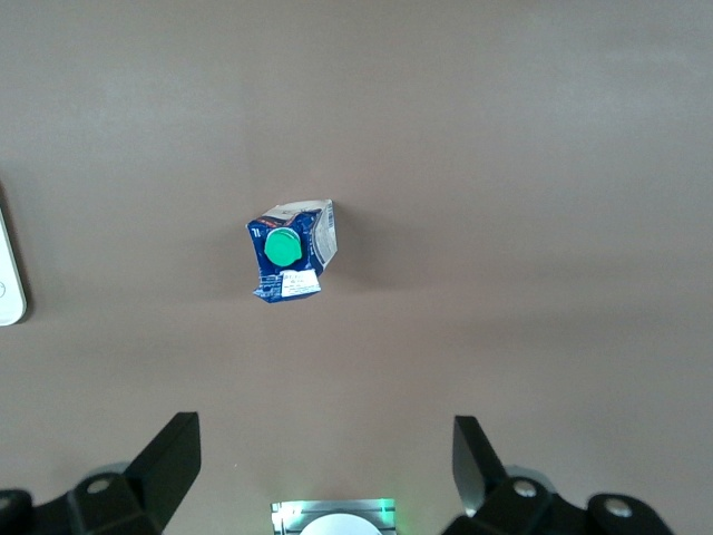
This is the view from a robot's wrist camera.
(1) Tell me which way, left or right, the TCP should go for the green cap at [283, 250].
Solution: Left
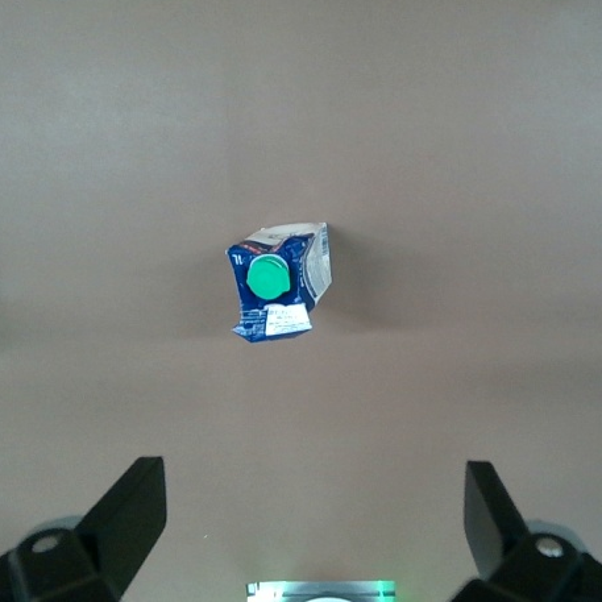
(2) Tell me which way, left or right, the TCP should go for the green cap at [269, 279].
Solution: Left
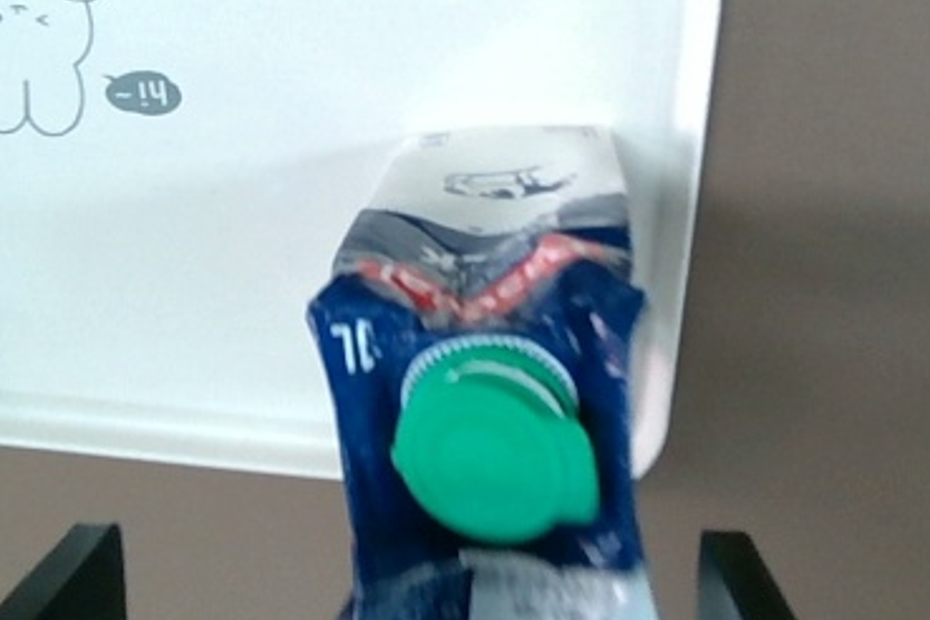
(3) Tell me which way, left or right, the TCP should go for the green cap at [492, 454].
Solution: Right
